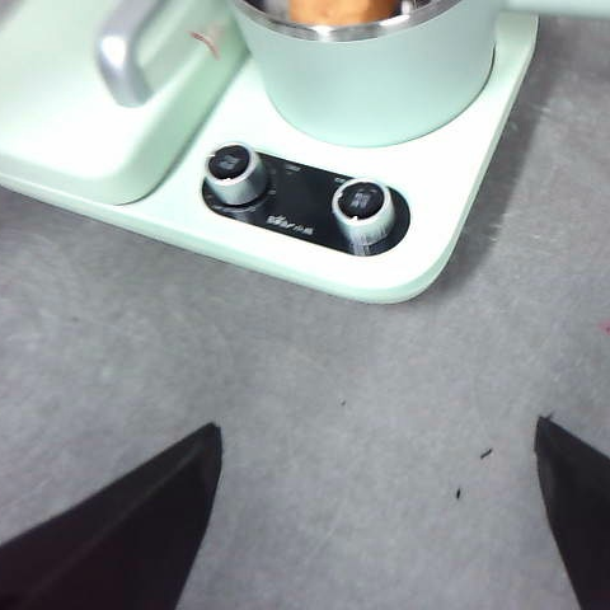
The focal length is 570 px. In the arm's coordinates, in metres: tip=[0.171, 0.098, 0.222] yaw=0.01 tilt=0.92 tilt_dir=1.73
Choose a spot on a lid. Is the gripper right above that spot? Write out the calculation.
Lid: pixel (89, 94)
Where the gripper would land: (453, 560)
Error right in the picture: about -0.201 m
Error up in the picture: about 0.257 m
Picture right, in the arm's axes = (cos(yaw), sin(yaw)) = (cos(0.01), sin(0.01)) = (1.000, 0.010)
Picture up, in the arm's axes = (-sin(yaw), cos(yaw)) = (-0.010, 1.000)
Move = error right * picture right + error up * picture up = -0.201 * (1.000, 0.010) + 0.257 * (-0.010, 1.000) = (-0.204, 0.255) m
Target = tip + move = (0.171, 0.098) + (-0.204, 0.255) = (-0.033, 0.353) m
Distance to move = sqrt((-0.204)^2 + 0.255^2) = 0.327 m
Lined up (within 0.02 m)? 0.327 >= 0.02, so no
